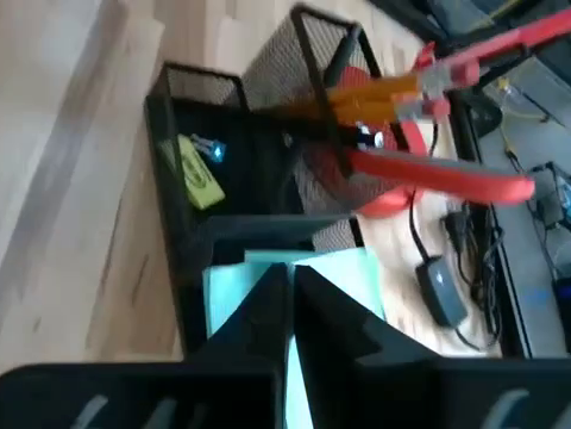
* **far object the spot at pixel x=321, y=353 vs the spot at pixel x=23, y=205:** the spot at pixel x=23, y=205
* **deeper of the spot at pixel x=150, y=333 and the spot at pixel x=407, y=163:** the spot at pixel x=150, y=333
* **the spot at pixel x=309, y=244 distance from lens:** 0.271 m
